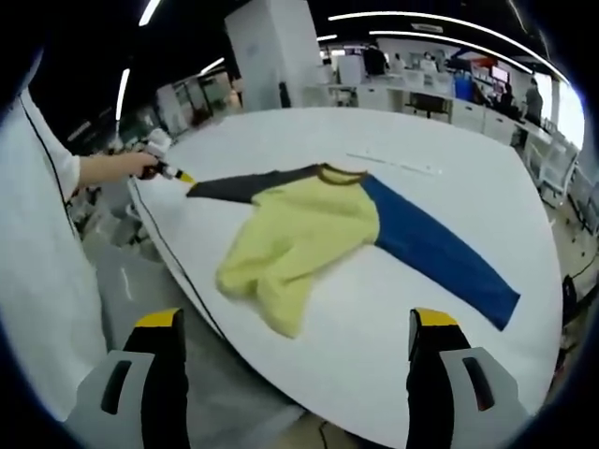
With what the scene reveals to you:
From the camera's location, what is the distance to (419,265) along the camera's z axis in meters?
0.27

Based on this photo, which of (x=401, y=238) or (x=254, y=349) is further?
(x=401, y=238)

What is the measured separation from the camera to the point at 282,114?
3.881 feet

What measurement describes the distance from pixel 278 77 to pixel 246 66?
72.3 cm

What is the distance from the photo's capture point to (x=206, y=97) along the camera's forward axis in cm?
462.1

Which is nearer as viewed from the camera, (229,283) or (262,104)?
(229,283)

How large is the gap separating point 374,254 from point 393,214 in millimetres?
105

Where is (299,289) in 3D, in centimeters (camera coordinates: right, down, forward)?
(0.5, 9.6, 28.6)

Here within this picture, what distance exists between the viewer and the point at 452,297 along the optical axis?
219mm

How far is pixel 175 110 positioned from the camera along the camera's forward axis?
14.119ft

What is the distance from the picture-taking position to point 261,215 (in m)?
0.40

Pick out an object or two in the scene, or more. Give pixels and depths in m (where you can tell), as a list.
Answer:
- dark grey sleeve (241,184): 0.568 m
- white table (386,323): 0.230 m
- white shirt (47,281)
- thin pale strip (393,165): 0.493 m
- blue sleeve (440,253): 0.275 m

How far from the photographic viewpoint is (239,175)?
2.046ft

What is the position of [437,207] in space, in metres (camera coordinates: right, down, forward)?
(0.308, -0.039, 0.351)

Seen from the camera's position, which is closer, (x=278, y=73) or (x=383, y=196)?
(x=383, y=196)

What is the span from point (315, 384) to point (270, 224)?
0.29 m

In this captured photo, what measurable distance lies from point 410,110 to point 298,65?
1.90 meters

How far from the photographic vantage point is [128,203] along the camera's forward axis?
1.22 meters
